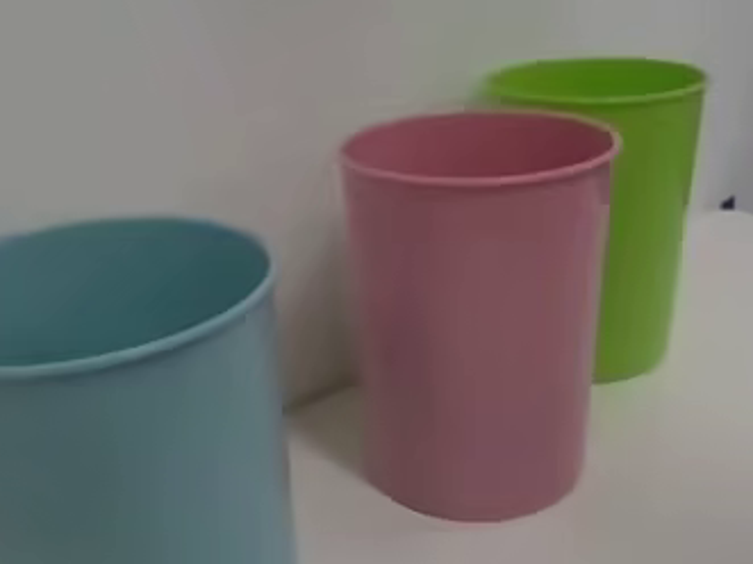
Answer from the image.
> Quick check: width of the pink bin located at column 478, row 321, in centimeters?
14.3 centimeters
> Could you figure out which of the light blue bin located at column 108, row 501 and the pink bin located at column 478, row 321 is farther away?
the pink bin
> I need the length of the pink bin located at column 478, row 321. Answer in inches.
10.6 inches
